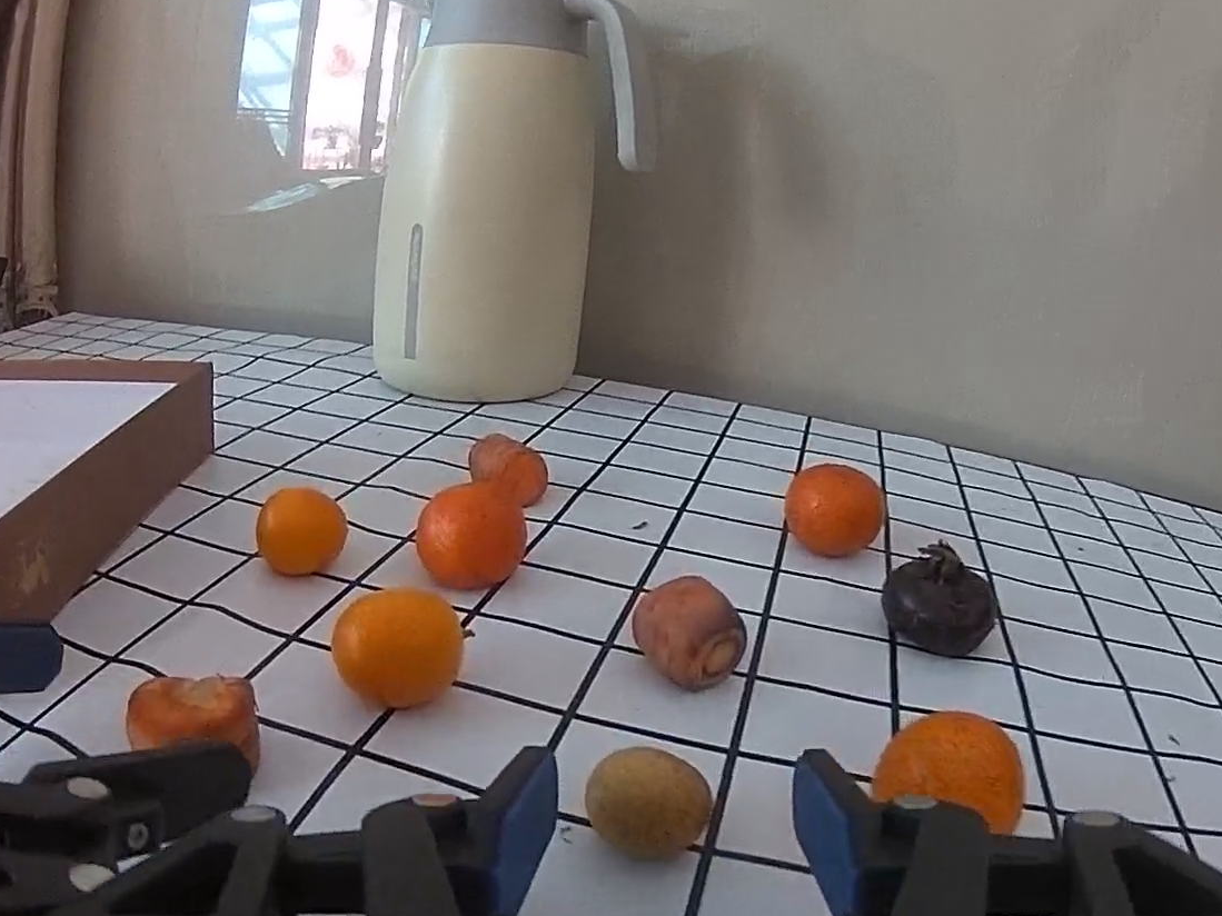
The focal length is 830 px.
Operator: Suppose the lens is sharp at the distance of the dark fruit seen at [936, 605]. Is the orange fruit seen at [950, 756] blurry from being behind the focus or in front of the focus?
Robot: in front of the focus
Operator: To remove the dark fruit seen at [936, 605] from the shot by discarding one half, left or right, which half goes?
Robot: right
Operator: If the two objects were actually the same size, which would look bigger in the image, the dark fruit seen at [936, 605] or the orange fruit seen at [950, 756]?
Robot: the orange fruit
